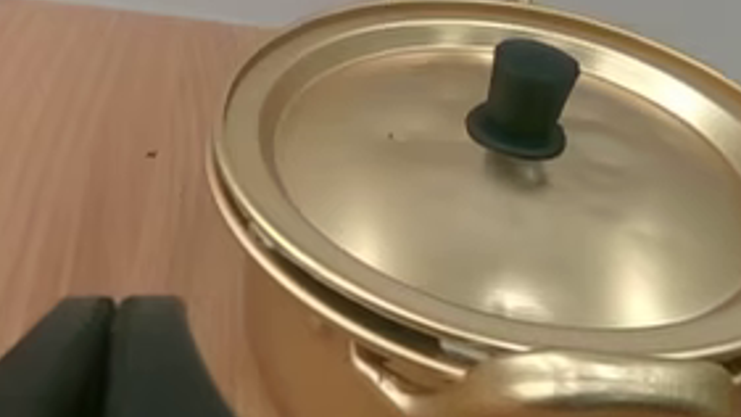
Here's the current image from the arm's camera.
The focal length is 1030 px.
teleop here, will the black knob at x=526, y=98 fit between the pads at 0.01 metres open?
no
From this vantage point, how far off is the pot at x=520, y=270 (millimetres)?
around 245 millimetres
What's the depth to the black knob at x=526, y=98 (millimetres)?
around 271 millimetres
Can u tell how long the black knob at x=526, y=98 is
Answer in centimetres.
around 3.2 centimetres
